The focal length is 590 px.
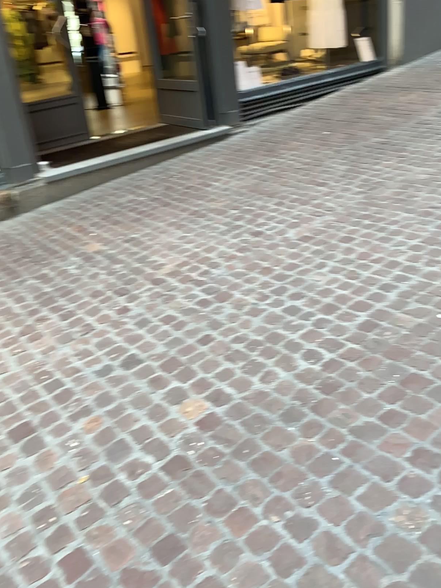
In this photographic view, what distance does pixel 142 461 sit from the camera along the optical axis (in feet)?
6.94

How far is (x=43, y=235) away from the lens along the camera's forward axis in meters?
4.41

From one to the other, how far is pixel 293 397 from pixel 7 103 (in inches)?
137

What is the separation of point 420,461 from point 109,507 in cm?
101

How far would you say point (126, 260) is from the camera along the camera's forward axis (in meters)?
3.74

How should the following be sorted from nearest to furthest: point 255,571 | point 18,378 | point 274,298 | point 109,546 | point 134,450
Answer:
point 255,571 < point 109,546 < point 134,450 < point 18,378 < point 274,298

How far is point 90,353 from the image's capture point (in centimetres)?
282

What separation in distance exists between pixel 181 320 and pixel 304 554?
148 cm

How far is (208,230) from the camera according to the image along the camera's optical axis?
395cm

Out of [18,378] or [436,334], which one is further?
[18,378]

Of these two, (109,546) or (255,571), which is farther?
(109,546)

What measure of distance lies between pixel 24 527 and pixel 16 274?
7.29 feet

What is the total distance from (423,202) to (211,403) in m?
2.17

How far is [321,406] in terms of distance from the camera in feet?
7.23

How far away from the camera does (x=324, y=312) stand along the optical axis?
277 cm

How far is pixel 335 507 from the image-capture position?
1.78 m

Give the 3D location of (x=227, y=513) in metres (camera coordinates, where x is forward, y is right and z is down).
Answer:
(1.84, 0.02, 0.68)

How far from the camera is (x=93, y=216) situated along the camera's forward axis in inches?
180

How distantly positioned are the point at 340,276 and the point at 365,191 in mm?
1253

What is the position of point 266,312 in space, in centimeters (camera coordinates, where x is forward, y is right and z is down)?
(287, 22, 9)

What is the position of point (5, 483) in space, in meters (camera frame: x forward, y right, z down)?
(2.13, -0.77, 0.68)

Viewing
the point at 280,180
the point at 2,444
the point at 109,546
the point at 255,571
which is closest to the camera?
the point at 255,571
